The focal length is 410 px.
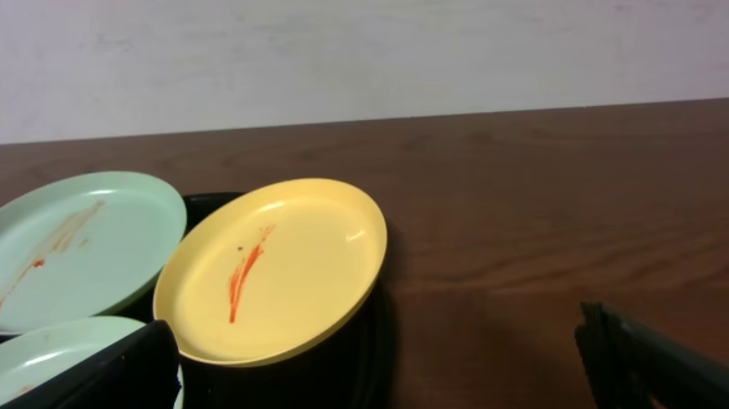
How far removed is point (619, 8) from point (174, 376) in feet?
2.066

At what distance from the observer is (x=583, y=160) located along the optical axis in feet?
1.523

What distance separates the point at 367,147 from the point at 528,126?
0.221 metres

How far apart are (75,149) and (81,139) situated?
0.126 ft

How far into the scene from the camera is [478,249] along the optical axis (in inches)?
13.99

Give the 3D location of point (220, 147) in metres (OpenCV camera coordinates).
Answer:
(-0.204, -0.082, 0.579)

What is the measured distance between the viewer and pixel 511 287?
0.316 m

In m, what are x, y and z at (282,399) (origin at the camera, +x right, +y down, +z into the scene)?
(-0.050, 0.120, 0.254)

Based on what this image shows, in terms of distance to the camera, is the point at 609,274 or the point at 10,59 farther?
the point at 10,59

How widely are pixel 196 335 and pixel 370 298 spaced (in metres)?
0.128

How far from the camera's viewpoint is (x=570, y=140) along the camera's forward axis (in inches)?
19.99

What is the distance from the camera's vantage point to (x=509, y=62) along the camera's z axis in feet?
1.837

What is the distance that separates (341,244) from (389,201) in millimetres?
105

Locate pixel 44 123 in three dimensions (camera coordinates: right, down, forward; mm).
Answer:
(-500, -128, 636)

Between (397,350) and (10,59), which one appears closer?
(397,350)

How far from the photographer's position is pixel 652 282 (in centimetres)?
30.7

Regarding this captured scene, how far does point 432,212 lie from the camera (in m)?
0.406

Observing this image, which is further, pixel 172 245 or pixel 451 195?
pixel 451 195

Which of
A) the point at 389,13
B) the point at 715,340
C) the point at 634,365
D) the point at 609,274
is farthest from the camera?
the point at 389,13

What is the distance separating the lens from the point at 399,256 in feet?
1.170

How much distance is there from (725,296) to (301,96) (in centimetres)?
51.6

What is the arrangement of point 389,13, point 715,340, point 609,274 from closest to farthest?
point 715,340 → point 609,274 → point 389,13

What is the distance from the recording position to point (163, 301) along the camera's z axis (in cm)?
31.1
